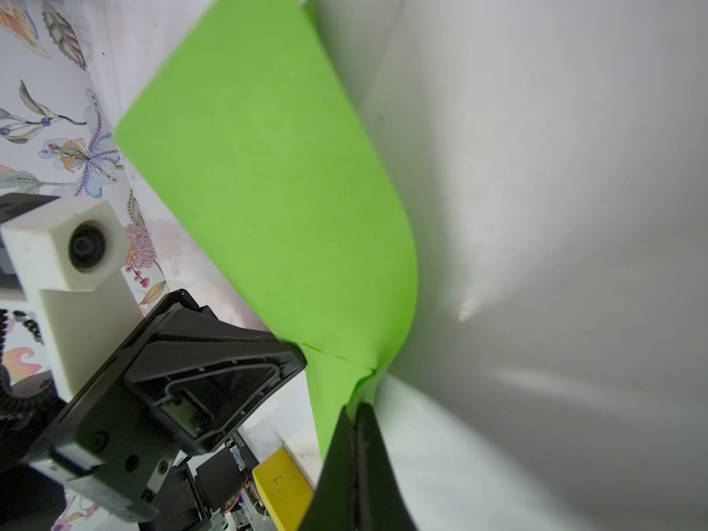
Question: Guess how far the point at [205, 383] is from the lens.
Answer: ~6.5 in

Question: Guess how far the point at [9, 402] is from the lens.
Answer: ~6.4 in

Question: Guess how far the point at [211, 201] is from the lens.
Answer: ~3.8 in

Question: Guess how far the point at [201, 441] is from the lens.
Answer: ~6.5 in

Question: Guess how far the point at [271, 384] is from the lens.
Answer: ~6.3 in

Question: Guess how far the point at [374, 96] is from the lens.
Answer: ~2.5 in

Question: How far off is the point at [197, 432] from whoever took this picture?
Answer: ~6.4 in

